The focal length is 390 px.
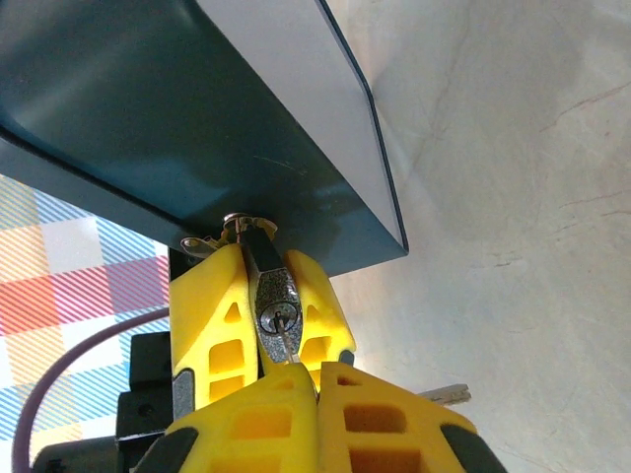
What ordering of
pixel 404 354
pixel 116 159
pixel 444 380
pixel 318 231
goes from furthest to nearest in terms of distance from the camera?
1. pixel 404 354
2. pixel 444 380
3. pixel 318 231
4. pixel 116 159

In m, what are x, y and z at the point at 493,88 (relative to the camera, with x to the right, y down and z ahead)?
(0.067, -0.055, 0.141)

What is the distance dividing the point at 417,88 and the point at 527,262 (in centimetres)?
10.4

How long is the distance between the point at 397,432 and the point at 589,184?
91 millimetres

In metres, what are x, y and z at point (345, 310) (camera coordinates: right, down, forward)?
(0.038, 0.081, 0.428)

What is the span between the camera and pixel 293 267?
5.06 inches

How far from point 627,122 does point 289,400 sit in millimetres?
106

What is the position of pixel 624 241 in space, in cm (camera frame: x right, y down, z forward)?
(8.4, 0.1, 10.3)

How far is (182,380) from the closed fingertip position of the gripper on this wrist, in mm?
55

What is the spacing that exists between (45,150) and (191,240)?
0.056 m

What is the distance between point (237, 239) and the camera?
5.43 inches

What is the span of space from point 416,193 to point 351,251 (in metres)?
0.062

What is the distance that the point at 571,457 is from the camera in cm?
13.6

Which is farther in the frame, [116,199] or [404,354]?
[404,354]

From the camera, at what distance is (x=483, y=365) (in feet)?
0.592

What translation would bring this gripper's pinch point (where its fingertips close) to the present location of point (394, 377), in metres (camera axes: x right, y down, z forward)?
(0.065, 0.076, 0.213)

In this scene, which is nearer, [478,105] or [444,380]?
[478,105]

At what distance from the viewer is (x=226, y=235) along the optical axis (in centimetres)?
14.4

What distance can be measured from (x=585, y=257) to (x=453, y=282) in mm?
81

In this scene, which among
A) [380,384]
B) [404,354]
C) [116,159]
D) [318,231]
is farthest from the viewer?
[404,354]

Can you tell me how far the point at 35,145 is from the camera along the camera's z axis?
3.91 inches

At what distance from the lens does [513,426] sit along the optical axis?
6.52 inches

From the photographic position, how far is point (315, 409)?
0.068 meters

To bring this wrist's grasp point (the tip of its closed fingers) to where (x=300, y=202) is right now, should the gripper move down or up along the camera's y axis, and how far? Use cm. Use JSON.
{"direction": "up", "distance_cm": 4.8}

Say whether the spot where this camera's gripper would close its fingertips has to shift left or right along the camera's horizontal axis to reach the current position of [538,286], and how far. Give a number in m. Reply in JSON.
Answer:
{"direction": "right", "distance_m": 0.080}

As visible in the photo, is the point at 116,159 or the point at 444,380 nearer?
the point at 116,159

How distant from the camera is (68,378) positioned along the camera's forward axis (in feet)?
2.151
